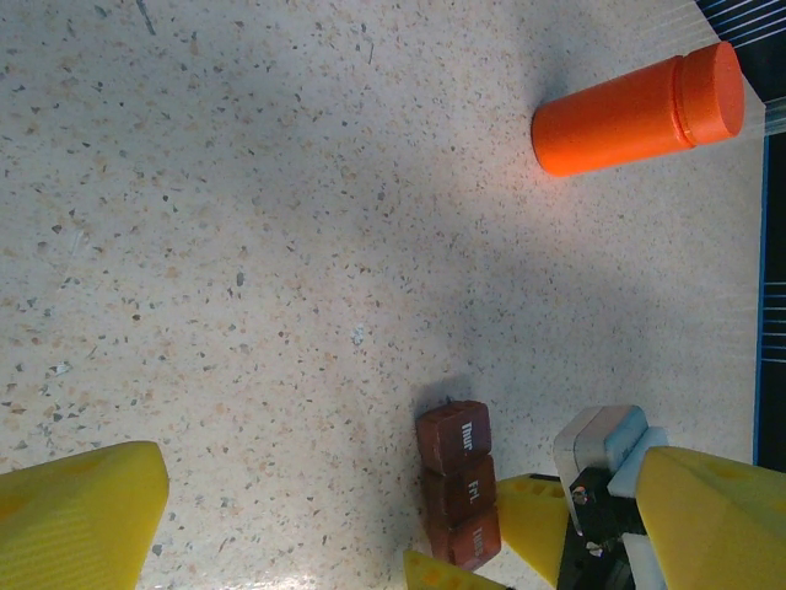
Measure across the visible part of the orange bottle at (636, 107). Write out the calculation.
True span ≈ 4.9 cm
Opposite edges: (626, 75), (651, 156)
Apparent span = √((651 − 626)² + (156 − 75)²) = 85 px
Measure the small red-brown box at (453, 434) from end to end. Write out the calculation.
True span ≈ 3.3 cm
Opposite edges: (449, 404), (459, 468)
Apparent span = √((459 − 449)² + (468 − 404)²) = 65 px
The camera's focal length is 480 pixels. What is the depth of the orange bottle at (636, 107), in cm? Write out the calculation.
Distance from the camera = focal length × true span / apparent span = 480 × 4.9 / 85 = 27.7 cm
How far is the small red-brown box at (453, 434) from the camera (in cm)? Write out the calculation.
Distance from the camera = focal length × true span / apparent span = 480 × 3.3 / 65 = 24.4 cm
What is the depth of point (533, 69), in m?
0.327
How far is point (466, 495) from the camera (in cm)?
24.6
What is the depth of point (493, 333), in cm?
29.5
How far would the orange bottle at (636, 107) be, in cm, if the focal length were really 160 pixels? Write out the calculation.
Distance from the camera = focal length × true span / apparent span = 160 × 4.9 / 85 = 9.2 cm
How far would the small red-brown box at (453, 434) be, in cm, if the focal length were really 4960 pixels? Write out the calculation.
Distance from the camera = focal length × true span / apparent span = 4960 × 3.3 / 65 = 251.8 cm
